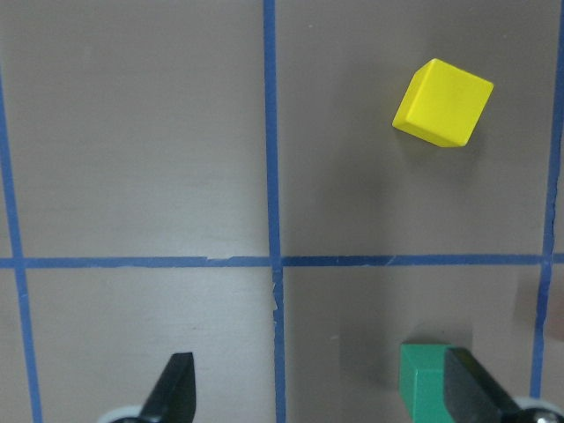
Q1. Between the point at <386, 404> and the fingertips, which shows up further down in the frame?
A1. In the frame, the point at <386, 404> appears further down.

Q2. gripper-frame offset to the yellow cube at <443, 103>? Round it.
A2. It's 4 in right, 5 in up and 6 in forward.

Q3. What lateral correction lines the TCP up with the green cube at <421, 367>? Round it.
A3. My estimate is 4 in right.

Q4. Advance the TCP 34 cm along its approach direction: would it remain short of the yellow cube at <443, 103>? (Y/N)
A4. N

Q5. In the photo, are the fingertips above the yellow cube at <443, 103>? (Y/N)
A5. N.

